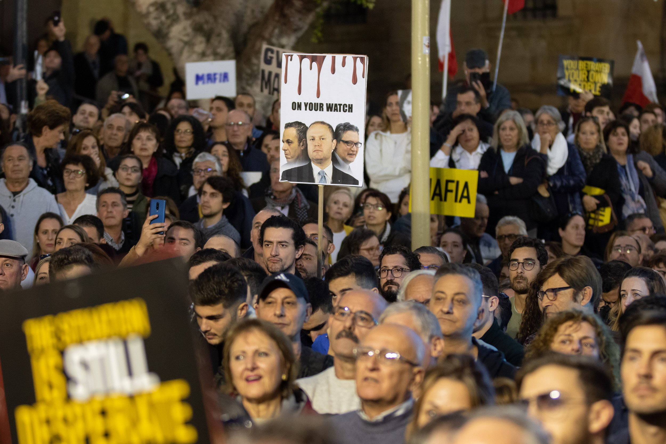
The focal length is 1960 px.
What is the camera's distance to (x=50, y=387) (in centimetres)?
655

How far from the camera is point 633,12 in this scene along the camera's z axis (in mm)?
38125

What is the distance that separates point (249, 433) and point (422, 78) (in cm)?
960

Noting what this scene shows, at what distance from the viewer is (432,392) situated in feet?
23.8

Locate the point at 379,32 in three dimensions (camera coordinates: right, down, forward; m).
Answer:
(0.95, -3.91, 40.47)

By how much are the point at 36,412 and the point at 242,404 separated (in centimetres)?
190

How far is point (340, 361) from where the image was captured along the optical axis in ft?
31.5

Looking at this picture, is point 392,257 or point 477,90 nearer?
point 392,257

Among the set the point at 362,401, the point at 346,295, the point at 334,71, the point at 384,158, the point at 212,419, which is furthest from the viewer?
the point at 384,158

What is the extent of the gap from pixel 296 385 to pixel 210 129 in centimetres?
1614

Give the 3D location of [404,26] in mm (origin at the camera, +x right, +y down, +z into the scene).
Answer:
(1452, -3990, 39937)

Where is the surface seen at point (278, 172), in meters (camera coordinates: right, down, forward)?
(-0.53, -0.48, 19.03)

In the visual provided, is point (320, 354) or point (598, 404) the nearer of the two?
point (598, 404)

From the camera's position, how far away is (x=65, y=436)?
6.49 meters

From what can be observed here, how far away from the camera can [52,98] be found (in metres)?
23.3

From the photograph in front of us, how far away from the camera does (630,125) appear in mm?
24562

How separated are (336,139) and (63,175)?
4.97 meters

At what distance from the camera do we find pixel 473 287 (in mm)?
10734

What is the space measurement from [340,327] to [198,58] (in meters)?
18.9

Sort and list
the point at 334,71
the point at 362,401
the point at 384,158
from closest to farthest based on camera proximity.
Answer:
the point at 362,401, the point at 334,71, the point at 384,158

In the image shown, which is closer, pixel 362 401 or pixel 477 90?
pixel 362 401

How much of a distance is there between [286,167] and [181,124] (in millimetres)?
6645

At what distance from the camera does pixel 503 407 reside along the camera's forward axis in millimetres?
5594
